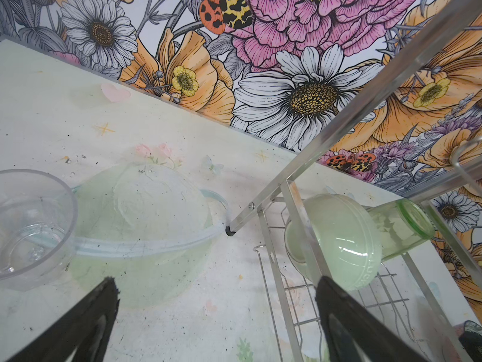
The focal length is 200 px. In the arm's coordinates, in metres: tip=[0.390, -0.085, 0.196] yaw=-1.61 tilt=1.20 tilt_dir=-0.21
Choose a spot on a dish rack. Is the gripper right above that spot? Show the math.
Dish rack: at (447, 30)
Spot straight below the gripper: (147, 330)
Offset right in the picture ≈ 0.114 m
Offset up in the picture ≈ 0.130 m
Picture right, in the arm's axes = (cos(yaw), sin(yaw)) = (cos(-1.61), sin(-1.61)) = (-0.039, -0.999)
Picture up, in the arm's axes = (-sin(yaw), cos(yaw)) = (0.999, -0.039)
Move = offset right · picture right + offset up · picture up = 0.114 · (-0.039, -0.999) + 0.130 · (0.999, -0.039) = (0.125, -0.119) m
Goal = tip + move = (0.390, -0.085) + (0.125, -0.119) = (0.515, -0.204) m
Distance to move = √(0.125² + (-0.119)²) = 0.173 m
Lined up (within 0.02 m)? 0.173 ≥ 0.02, so no
